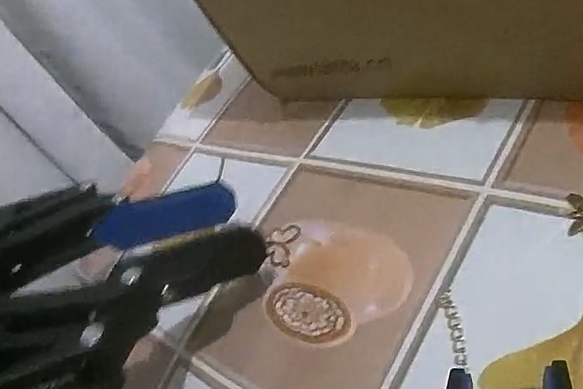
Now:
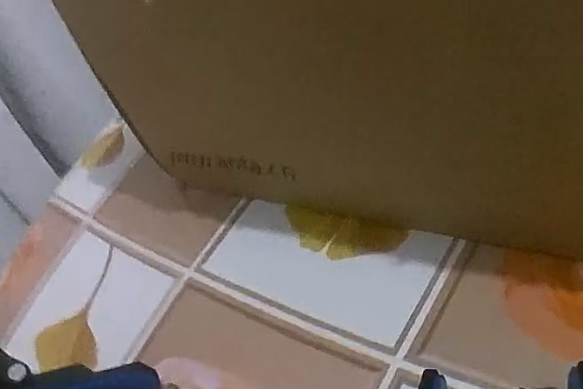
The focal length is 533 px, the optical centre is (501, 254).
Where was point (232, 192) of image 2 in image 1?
[331, 97]
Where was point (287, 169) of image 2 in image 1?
[383, 61]
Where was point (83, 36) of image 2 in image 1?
out of view
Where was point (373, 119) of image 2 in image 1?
[453, 1]
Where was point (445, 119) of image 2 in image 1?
out of view
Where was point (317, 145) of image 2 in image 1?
[408, 32]
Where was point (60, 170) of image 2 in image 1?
[134, 155]
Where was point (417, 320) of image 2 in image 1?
[499, 159]
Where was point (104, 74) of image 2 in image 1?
[213, 8]
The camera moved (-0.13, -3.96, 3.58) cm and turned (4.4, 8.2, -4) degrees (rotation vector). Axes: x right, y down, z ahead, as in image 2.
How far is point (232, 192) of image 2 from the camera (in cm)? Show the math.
Match in image 1: (331, 97)
Lens distortion: too large to triangulate
Depth by eye ≈ 19.6 cm
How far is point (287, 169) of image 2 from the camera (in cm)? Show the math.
Match in image 1: (383, 61)
Lens distortion: too large to triangulate
Depth by eye ≈ 16.6 cm
